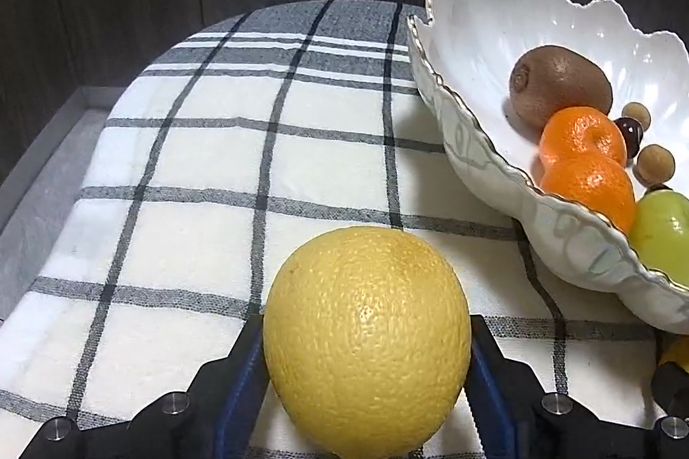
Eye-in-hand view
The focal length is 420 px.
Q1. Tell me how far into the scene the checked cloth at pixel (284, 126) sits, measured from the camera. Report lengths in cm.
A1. 22.3 cm

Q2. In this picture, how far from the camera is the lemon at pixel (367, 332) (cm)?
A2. 8.8 cm

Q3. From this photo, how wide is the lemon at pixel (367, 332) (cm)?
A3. 5.1 cm

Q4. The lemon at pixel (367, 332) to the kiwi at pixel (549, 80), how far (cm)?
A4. 18.1 cm

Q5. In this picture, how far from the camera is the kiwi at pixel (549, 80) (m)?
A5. 0.203 m

